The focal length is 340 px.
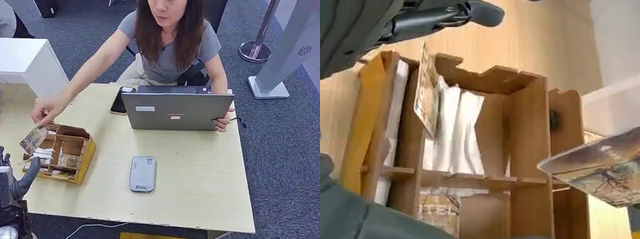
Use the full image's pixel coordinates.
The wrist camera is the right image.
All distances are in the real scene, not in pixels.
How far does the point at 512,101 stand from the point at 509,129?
0.097 ft

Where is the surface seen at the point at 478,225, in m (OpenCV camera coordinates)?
(0.000, 0.093, 0.300)

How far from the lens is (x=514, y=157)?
0.329 meters

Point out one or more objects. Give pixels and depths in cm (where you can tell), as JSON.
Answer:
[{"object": "organizer", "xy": [473, 153], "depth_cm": 30.7}, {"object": "card", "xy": [627, 162]}]

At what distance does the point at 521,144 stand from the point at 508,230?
0.080 m

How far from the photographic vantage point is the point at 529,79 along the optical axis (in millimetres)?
329

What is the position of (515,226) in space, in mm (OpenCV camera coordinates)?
(33, 97, 304)

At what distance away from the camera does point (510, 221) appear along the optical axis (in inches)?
12.31

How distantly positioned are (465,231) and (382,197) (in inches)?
2.97

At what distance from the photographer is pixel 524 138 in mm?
325

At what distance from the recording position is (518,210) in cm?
30.6

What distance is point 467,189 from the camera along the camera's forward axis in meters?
0.302

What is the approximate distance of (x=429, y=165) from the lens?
0.287m

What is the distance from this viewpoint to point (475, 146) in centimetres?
31.1
